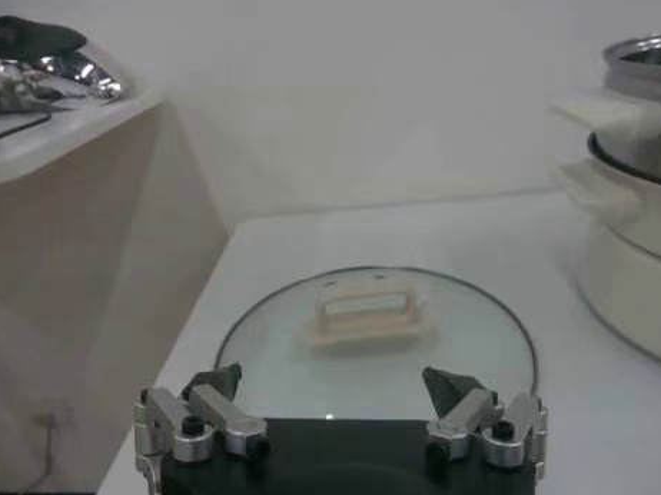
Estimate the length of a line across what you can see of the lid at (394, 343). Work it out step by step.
Physical span ≈ 27.9 cm
Endpoints: (223, 343), (530, 343)
Span in the image = 530 - 223 = 307 px
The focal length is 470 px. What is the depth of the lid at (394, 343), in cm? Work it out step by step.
Distance = focal length · physical span / span in the image = 470 · 27.9 / 307 = 42.7 cm
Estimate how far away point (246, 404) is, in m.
0.385
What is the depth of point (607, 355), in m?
0.381
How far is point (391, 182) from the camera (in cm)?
67.9
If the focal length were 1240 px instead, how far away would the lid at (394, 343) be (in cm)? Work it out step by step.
Distance = focal length · physical span / span in the image = 1240 · 27.9 / 307 = 112.7 cm
